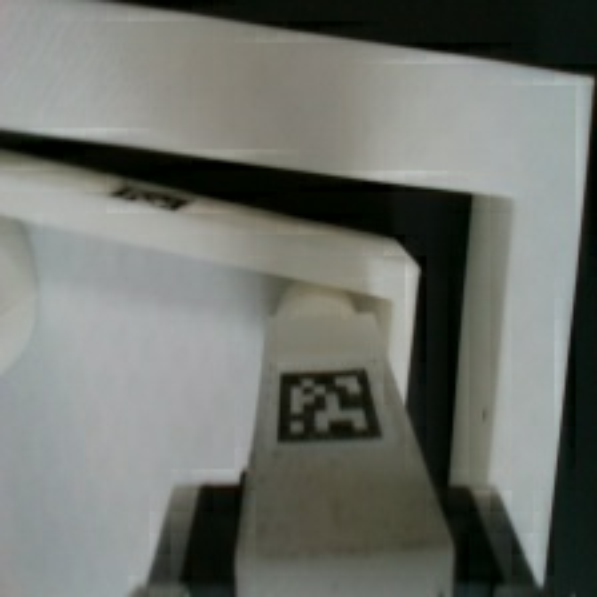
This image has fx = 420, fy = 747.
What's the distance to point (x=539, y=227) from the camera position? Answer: roughly 4.8 in
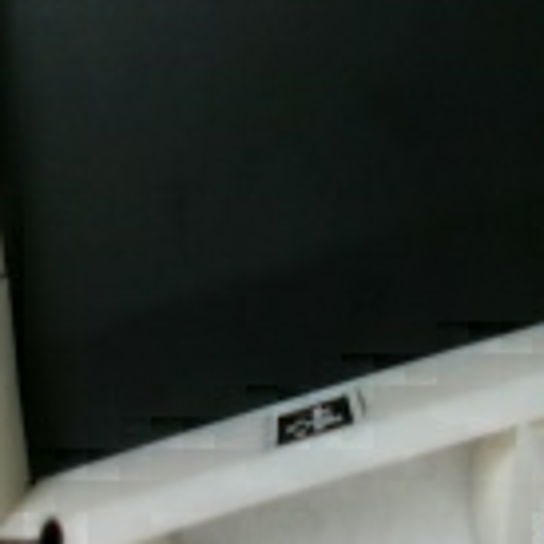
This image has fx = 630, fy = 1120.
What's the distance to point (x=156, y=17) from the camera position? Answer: roughly 6.9 in
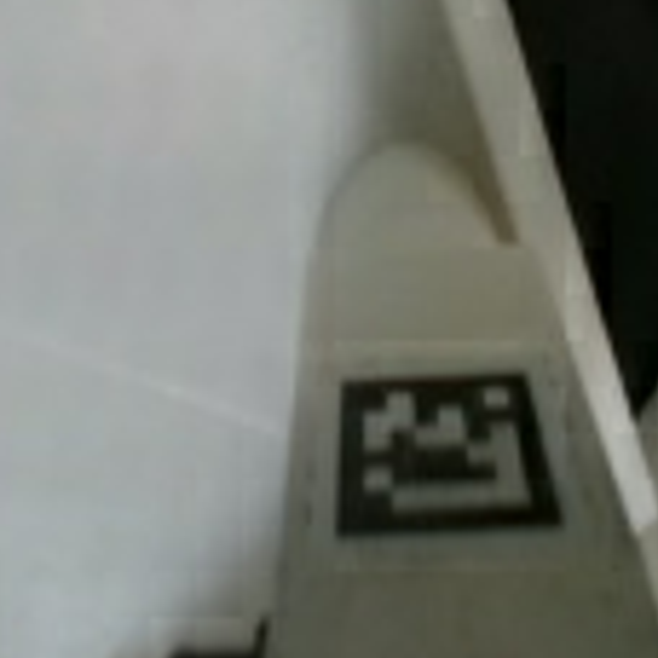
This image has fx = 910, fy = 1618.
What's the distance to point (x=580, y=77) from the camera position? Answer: roughly 5.9 in
